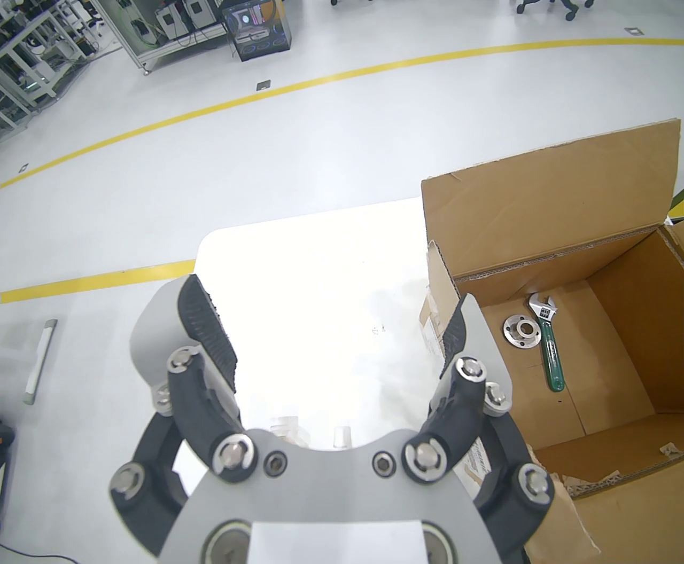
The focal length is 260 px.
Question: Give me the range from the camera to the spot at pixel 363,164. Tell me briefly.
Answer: 56.5 inches, roughly.

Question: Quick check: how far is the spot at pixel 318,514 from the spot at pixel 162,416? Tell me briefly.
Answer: Just about 2.5 inches.

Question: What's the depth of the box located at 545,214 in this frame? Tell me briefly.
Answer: 10.7 inches or so.

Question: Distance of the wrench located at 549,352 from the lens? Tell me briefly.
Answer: 15.1 inches.

